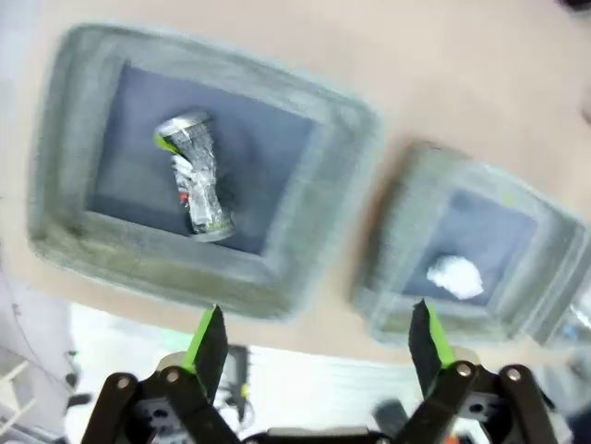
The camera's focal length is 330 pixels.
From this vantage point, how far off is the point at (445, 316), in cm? It's about 43.6 centimetres away.
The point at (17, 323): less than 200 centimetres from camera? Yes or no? yes
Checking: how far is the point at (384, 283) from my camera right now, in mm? 320 millimetres.
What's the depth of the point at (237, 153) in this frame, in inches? Somewhere near 12.6 inches.
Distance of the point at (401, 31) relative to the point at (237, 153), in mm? 212 millimetres
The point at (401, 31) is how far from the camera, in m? It's 0.296 metres away.
